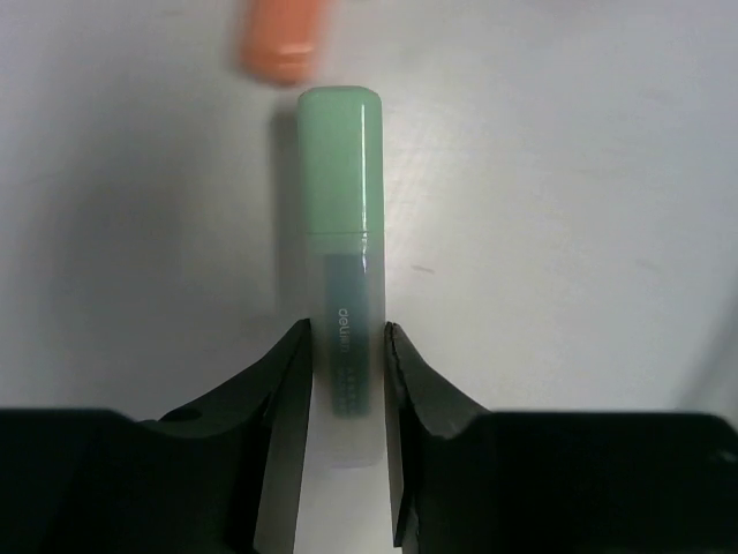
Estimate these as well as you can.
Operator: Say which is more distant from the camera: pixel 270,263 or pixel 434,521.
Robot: pixel 270,263
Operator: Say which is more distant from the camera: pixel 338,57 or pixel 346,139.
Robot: pixel 338,57
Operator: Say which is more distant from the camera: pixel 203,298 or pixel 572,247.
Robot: pixel 572,247
